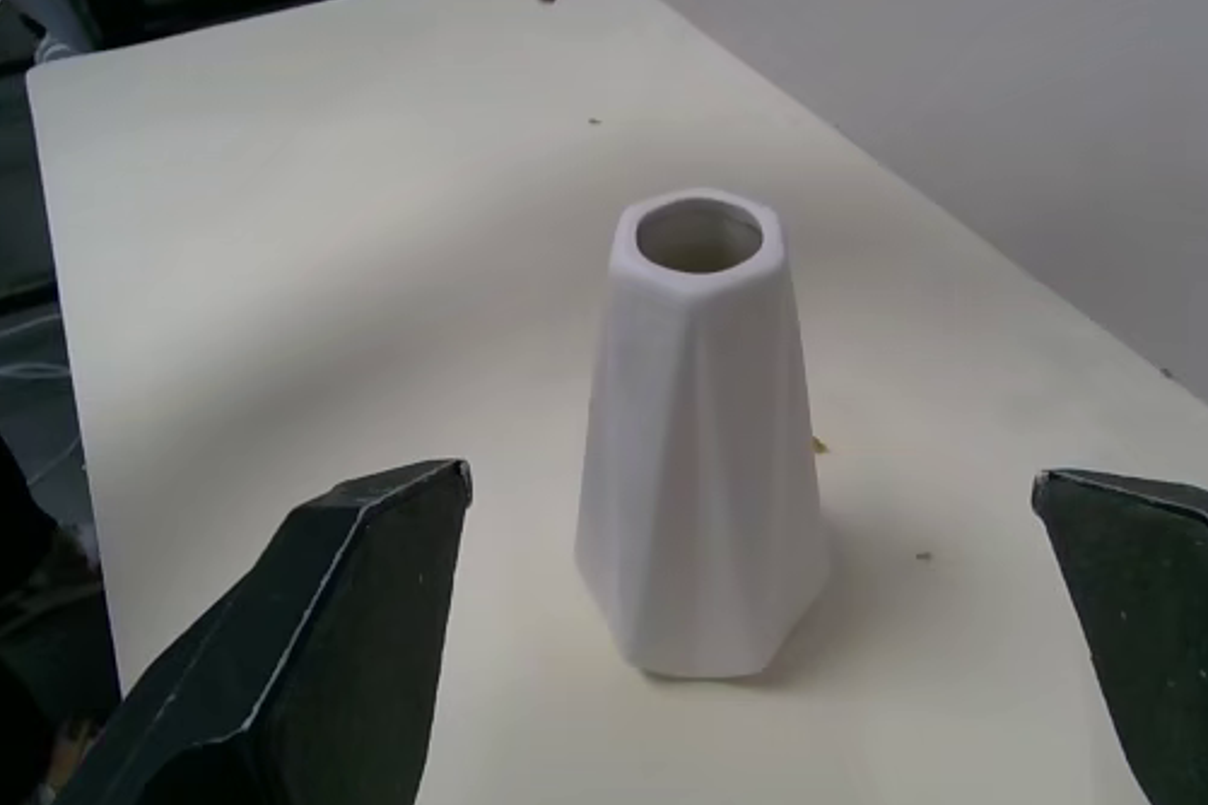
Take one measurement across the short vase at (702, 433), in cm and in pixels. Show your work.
Real span ≈ 6.1 cm
Edge pixels: (587, 433), (811, 433)
Span in the image = 811 − 587 = 224 px
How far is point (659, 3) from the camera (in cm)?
67.0
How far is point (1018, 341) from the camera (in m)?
0.41
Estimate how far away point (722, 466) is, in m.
0.24
